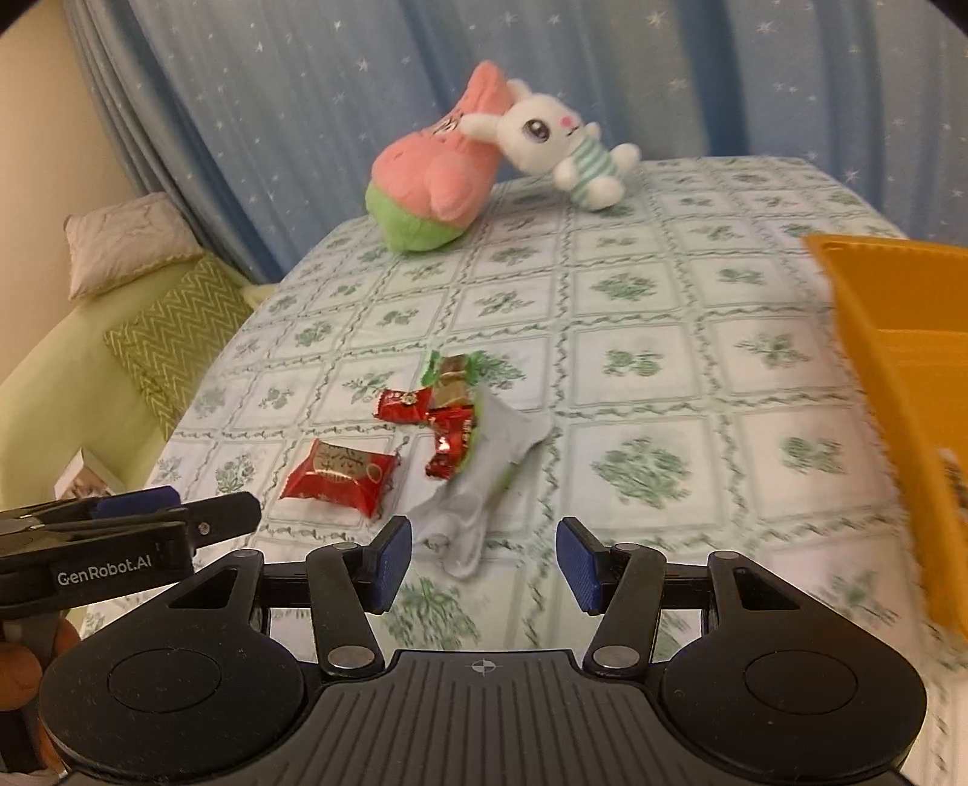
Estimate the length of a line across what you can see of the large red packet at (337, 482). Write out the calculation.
True size ≈ 3.4 cm
Edge pixels: (333, 504), (346, 447)
Size in the image = √((346 − 333)² + (504 − 447)²) = 58 px
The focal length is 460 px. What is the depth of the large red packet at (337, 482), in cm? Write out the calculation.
Depth = focal length × true size / size in the image = 460 × 3.4 / 58 = 27.0 cm
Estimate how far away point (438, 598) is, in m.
0.210
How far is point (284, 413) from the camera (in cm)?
35.5
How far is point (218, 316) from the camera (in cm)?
104.1
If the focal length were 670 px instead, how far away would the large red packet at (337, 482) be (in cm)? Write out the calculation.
Depth = focal length × true size / size in the image = 670 × 3.4 / 58 = 39.3 cm
